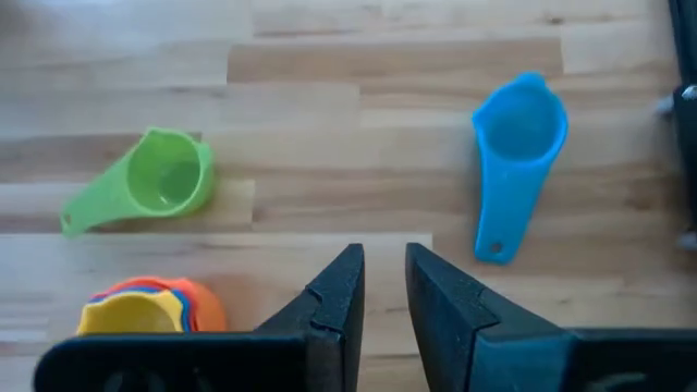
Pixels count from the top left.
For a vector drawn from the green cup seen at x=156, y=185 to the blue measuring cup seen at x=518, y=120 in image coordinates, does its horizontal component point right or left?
right
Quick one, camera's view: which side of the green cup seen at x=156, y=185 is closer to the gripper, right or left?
right
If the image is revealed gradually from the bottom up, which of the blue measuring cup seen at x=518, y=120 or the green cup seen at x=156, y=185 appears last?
the blue measuring cup
